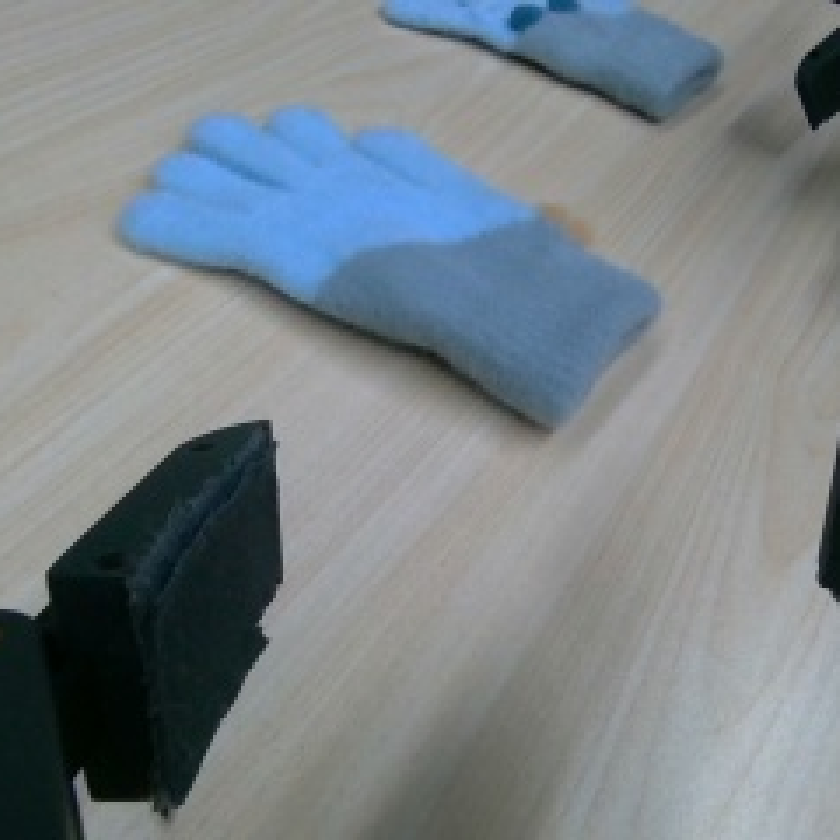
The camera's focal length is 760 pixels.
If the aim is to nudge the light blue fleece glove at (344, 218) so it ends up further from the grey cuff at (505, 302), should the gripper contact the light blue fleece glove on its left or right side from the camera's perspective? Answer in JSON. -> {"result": "right"}
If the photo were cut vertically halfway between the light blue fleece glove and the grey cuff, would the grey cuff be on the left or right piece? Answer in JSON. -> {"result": "right"}
